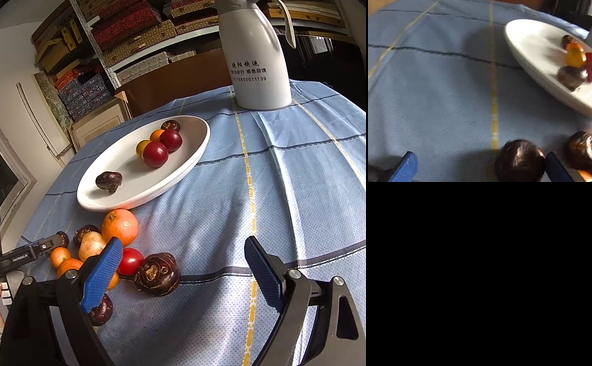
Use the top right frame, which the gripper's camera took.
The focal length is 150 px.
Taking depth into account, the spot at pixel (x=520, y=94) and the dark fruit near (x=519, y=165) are 0.096 meters apart.
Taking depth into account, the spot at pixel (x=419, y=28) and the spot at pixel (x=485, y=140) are 0.231 meters apart.
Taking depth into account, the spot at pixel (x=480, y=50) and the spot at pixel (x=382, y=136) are 0.176 meters apart.
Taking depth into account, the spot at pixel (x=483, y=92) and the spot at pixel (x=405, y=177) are 0.116 meters apart.
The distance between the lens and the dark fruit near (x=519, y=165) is 0.097 meters.
